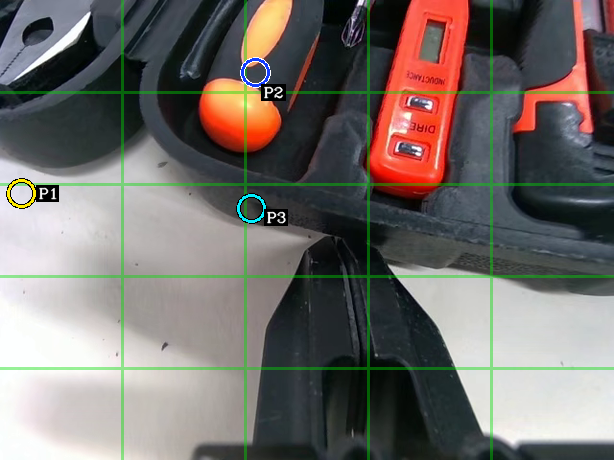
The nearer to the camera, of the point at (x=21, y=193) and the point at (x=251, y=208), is the point at (x=251, y=208).
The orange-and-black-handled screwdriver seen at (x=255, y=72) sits 3.8in from the camera.
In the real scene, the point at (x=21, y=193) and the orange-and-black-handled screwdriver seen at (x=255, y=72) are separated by 3.1in, point to point.
